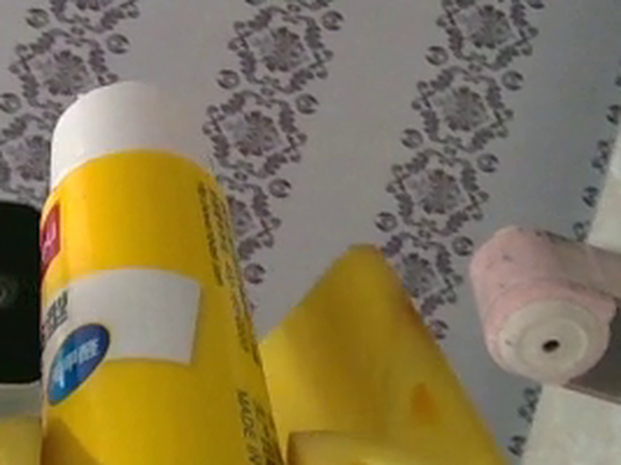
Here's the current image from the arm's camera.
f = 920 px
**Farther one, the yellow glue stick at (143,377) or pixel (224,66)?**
Pixel (224,66).

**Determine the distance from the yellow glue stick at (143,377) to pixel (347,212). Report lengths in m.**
0.550 m.

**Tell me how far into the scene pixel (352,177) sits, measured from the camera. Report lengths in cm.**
63.7 cm.

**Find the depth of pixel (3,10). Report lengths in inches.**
22.6 in.

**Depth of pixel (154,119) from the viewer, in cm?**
12.7 cm.

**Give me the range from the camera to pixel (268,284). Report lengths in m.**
0.630 m.

